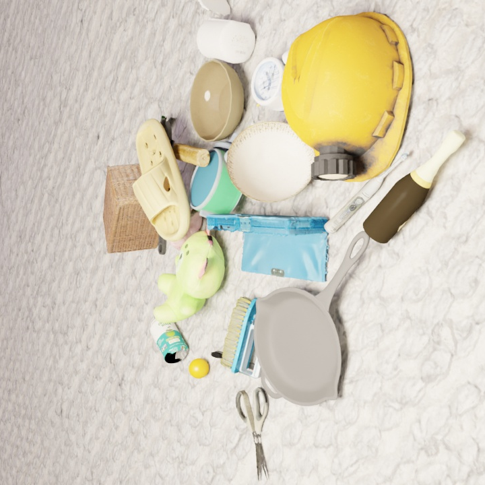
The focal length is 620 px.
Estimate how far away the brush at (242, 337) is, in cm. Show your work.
Opposite edges: (241, 297), (244, 374)
Physical size across the view: about 13.8 cm
Size in pixels = sqrt((244 - 241)^2 + (374 - 297)^2) = 77 px
Distance from the camera = focal length * physical size / size in pixels = 620 * 13.8 / 77 = 111.1 cm
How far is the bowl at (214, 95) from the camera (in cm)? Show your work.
Opposite edges: (215, 59), (215, 141)
Physical size across the view: about 15.6 cm
Size in pixels = 141 - 59 = 82 px
Distance from the camera = focal length * physical size / size in pixels = 620 * 15.6 / 82 = 118.0 cm
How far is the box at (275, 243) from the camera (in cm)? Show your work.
Opposite edges: (208, 229), (327, 232)
Physical size across the view: about 20.2 cm
Size in pixels = sqrt((327 - 208)^2 + (232 - 229)^2) = 119 px
Distance from the camera = focal length * physical size / size in pixels = 620 * 20.2 / 119 = 105.2 cm
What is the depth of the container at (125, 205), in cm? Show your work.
Opposite edges: (123, 164), (134, 250)
Physical size across the view: about 19.1 cm
Size in pixels = sqrt((134 - 123)^2 + (250 - 164)^2) = 87 px
Distance from the camera = focal length * physical size / size in pixels = 620 * 19.1 / 87 = 136.1 cm
